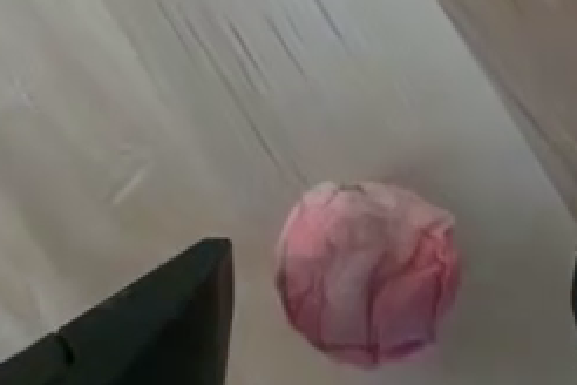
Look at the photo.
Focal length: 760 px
(1) What gripper opening do I need for the small pink-red toy fruit? A rough figure will do.
Solution: 25 millimeters.
